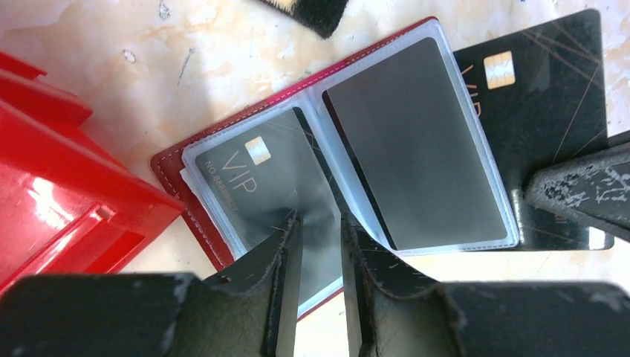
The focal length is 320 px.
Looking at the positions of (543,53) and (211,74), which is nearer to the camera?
(543,53)

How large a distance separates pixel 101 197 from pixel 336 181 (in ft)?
0.324

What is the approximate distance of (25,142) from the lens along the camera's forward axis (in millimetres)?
68

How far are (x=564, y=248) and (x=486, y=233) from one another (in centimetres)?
2.7

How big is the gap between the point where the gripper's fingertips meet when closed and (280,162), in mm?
33

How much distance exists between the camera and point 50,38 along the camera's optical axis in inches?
4.98

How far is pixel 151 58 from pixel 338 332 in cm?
16.2

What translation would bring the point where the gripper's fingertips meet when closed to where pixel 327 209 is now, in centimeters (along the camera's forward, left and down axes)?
(1.0, -0.3, -0.4)

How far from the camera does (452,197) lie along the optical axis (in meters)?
0.135

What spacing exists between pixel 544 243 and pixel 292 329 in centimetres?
10.3

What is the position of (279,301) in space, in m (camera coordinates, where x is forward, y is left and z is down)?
(0.085, 0.011, 0.032)

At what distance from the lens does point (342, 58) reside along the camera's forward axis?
0.528ft

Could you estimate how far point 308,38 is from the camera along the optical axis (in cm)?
15.5

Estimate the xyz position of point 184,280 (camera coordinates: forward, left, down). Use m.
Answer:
(0.036, 0.015, 0.011)

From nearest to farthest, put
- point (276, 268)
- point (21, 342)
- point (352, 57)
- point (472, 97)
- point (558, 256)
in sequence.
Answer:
1. point (21, 342)
2. point (276, 268)
3. point (472, 97)
4. point (352, 57)
5. point (558, 256)

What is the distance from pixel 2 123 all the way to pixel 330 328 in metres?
0.157

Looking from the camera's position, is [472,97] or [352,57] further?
[352,57]

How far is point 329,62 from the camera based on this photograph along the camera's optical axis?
0.159 meters

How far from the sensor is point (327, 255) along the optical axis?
16.1 cm

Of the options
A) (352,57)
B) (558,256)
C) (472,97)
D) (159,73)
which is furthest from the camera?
(558,256)

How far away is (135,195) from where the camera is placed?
0.098m

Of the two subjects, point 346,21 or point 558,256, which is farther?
point 558,256

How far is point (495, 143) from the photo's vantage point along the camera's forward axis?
0.393ft

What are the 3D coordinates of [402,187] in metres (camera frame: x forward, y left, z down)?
(0.147, -0.038, 0.004)

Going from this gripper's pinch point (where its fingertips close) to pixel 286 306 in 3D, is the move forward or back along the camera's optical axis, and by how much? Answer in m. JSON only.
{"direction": "back", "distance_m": 0.050}

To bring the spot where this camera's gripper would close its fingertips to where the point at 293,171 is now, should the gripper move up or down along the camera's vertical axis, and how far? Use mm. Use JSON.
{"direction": "up", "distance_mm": 23}
